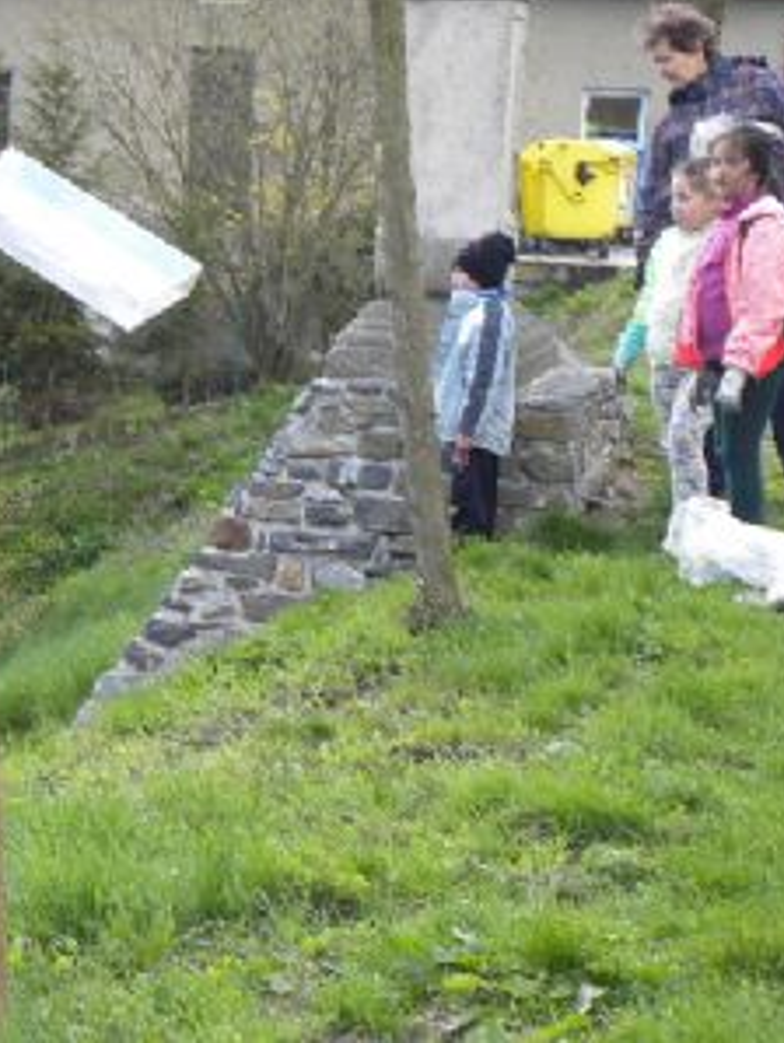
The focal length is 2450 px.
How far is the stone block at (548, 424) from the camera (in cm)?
969.9
